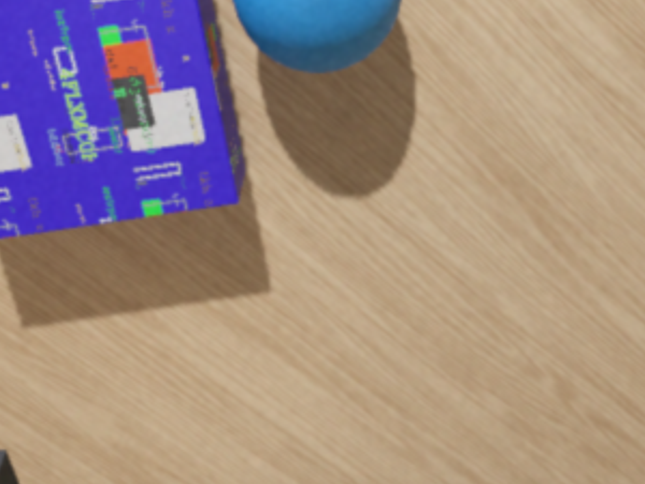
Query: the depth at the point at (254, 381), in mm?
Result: The point at (254, 381) sits about 428 mm away.
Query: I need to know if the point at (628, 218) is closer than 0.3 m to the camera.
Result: no
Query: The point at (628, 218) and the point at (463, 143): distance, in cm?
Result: I'd say 9.1 cm.
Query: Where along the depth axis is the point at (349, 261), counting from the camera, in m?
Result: It's 0.402 m away.
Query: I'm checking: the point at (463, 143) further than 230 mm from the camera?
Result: yes
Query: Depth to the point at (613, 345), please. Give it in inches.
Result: Its depth is about 16.7 in.
